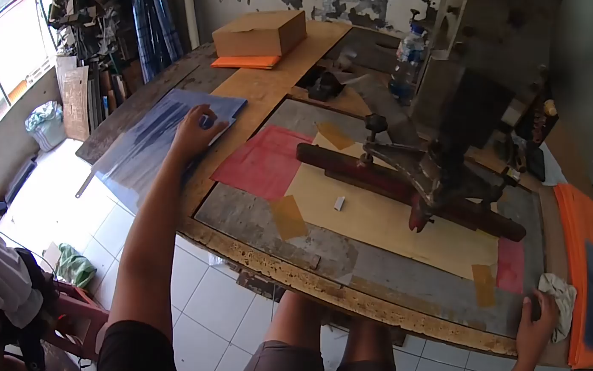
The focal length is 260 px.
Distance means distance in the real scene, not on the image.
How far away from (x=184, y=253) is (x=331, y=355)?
0.949 meters

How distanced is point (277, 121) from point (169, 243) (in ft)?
1.224

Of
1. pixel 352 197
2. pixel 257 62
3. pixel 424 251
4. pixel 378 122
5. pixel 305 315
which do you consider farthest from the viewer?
pixel 257 62

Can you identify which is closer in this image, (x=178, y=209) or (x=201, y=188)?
(x=178, y=209)

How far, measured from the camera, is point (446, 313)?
0.347m

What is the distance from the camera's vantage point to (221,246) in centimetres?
42.7

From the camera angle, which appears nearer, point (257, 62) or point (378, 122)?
point (378, 122)

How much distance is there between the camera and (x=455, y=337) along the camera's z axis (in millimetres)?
322

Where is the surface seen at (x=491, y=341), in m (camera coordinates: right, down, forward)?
(0.345, 0.271, 0.304)

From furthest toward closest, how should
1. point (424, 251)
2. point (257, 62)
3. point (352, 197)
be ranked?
point (257, 62) → point (352, 197) → point (424, 251)

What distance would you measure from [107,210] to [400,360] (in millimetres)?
2134

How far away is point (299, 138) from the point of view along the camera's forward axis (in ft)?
1.892

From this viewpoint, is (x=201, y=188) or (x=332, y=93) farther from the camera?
(x=332, y=93)

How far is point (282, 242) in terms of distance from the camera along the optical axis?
428mm

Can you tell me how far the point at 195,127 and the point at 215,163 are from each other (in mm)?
89

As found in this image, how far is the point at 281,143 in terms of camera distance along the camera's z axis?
22.13 inches

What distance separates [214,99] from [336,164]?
0.397 m

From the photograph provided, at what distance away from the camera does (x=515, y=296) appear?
0.341 meters

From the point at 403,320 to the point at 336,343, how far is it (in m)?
0.904

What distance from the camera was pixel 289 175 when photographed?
1.674 feet

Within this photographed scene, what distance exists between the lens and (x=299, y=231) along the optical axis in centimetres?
44.2

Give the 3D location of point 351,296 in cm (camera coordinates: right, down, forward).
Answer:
(8.5, 17.2, 37.6)

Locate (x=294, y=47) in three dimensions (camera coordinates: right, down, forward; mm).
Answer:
(-12, -498, 853)
